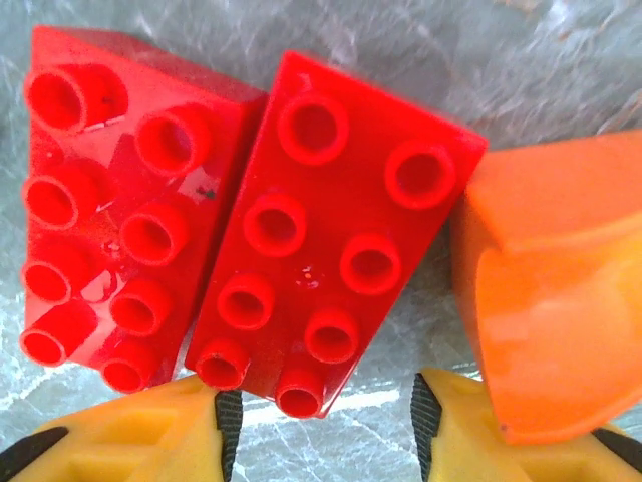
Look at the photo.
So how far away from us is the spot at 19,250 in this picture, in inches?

3.7

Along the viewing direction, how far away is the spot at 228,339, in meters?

0.073

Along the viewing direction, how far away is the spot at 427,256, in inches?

3.3

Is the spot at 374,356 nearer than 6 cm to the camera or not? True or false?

False.

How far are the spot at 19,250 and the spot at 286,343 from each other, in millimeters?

73

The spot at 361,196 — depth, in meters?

0.059

